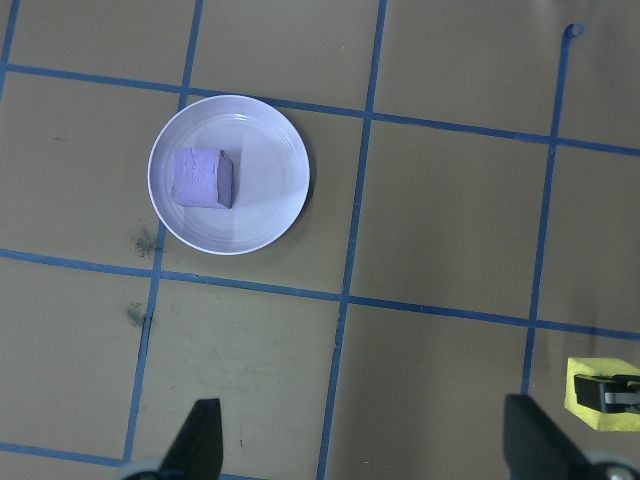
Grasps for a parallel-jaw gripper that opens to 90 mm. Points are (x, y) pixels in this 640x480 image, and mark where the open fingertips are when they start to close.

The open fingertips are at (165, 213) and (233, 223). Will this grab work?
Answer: No

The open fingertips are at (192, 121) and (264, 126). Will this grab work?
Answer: No

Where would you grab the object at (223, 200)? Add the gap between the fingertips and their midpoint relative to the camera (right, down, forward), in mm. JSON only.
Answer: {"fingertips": [[189, 213], [228, 150]], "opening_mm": 90, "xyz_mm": [-141, -67, 560]}

